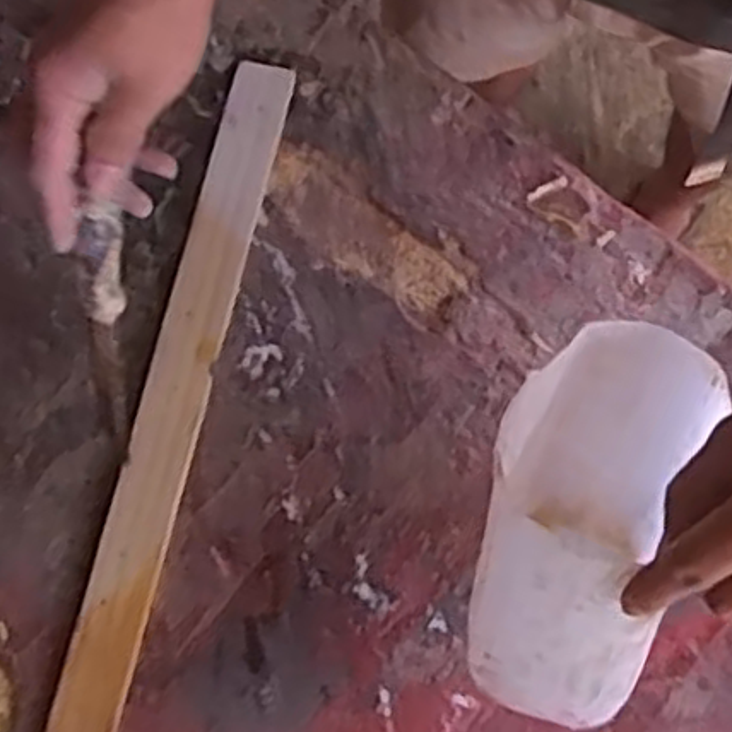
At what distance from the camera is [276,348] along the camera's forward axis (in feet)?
2.169

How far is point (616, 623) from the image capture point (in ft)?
1.418

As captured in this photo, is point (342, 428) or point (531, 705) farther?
point (342, 428)

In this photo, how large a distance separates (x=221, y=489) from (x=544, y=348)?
8.44 inches

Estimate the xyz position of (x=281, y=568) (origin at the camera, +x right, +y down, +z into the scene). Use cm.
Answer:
(-4.7, 11.9, 64.1)

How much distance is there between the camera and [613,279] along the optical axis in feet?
2.081

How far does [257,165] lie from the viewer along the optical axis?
66.9 cm

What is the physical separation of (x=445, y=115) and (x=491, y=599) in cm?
33.3

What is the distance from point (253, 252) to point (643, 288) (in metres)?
0.245

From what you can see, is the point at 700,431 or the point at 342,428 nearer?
the point at 700,431

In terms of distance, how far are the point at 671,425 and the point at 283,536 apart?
0.246 meters

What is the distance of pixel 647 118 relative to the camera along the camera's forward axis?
1446 millimetres

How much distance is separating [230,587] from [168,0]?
0.338 meters

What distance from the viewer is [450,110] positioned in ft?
2.181

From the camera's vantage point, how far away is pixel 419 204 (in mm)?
656

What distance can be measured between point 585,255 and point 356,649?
0.895 feet

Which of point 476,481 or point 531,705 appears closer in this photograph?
point 531,705

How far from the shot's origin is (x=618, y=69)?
1455 mm

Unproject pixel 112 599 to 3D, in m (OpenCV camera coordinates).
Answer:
(-0.146, 0.136, 0.649)

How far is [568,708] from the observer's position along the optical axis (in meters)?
0.489

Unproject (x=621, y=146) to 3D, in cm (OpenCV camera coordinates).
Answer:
(36.7, -31.4, 144.3)
